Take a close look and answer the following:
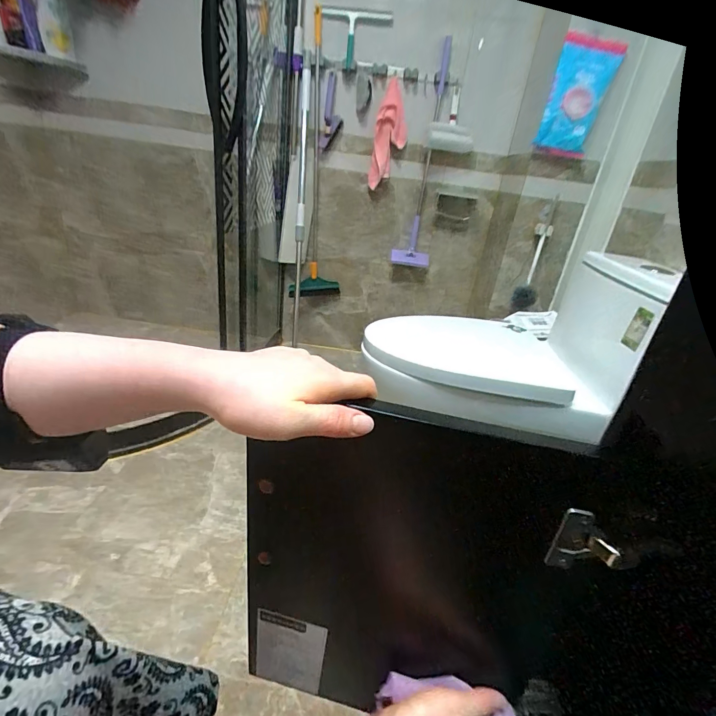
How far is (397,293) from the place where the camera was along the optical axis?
65.96 inches

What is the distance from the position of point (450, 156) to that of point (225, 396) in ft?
4.59

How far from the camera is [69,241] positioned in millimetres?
1790

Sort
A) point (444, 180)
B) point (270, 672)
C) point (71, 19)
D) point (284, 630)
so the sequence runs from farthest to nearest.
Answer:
point (71, 19), point (444, 180), point (270, 672), point (284, 630)

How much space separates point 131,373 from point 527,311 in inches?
49.18

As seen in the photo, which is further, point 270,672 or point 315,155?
point 315,155

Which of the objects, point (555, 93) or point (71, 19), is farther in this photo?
point (71, 19)

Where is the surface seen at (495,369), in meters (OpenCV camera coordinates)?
(0.385, 0.032, 1.092)

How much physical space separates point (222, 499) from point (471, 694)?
79.1 cm

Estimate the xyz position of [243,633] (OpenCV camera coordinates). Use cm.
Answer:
(-21.2, 51.1, 72.2)

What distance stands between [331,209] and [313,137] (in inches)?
11.50

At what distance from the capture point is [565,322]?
1.15 meters

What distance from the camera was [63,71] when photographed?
150.9cm

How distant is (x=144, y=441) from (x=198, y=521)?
339 mm

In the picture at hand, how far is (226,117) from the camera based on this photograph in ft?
3.91

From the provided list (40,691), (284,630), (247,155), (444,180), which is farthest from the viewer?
(444,180)

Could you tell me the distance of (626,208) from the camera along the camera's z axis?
3.875ft

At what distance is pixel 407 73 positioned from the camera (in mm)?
1199

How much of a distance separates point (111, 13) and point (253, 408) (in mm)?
2073

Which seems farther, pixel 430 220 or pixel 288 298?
pixel 288 298

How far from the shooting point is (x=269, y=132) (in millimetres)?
1301

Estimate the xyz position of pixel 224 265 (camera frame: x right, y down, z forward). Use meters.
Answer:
(-0.648, -0.448, 1.892)

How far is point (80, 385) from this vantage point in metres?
0.25
